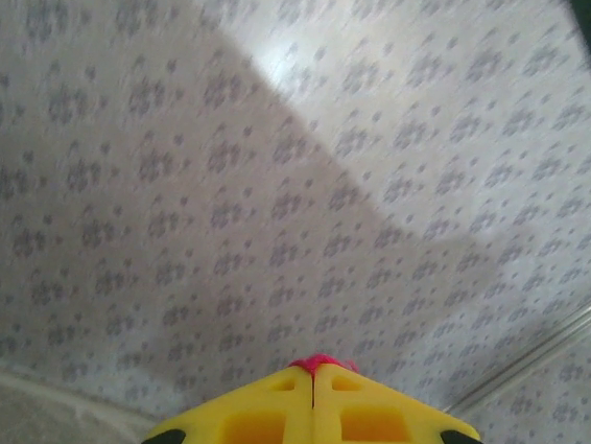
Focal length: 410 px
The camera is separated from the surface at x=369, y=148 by 22.6 in.
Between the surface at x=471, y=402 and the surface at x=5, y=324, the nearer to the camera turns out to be the surface at x=5, y=324.
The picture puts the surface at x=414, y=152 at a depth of 23.3 in.
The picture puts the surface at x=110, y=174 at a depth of 20.5 in.
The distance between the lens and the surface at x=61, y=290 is 23.4 in.
